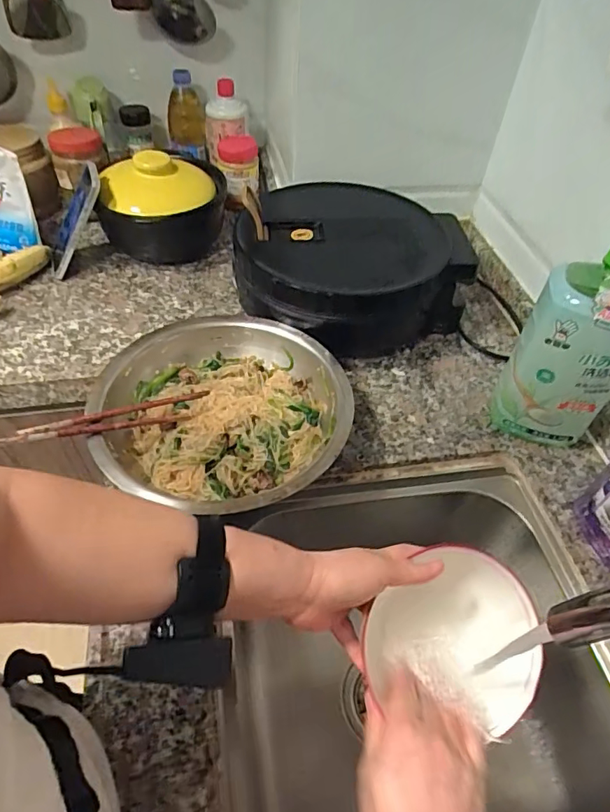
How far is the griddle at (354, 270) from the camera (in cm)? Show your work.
Endpoints: (233, 270), (477, 270)
Real span ~ 35.5 cm
Apparent span = 477 - 233 = 244 px
Focal length ~ 500 px
Distance = focal length * real span / apparent span = 500 * 35.5 / 244 = 72.7 cm
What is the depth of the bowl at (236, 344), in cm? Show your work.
Endpoints: (84, 411), (354, 411)
Real span ~ 31.2 cm
Apparent span = 354 - 84 = 270 px
Distance = focal length * real span / apparent span = 500 * 31.2 / 270 = 57.8 cm
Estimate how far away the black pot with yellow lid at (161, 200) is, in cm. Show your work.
Endpoints: (95, 207), (224, 207)
Real span ~ 20.6 cm
Apparent span = 224 - 95 = 129 px
Distance = focal length * real span / apparent span = 500 * 20.6 / 129 = 79.8 cm
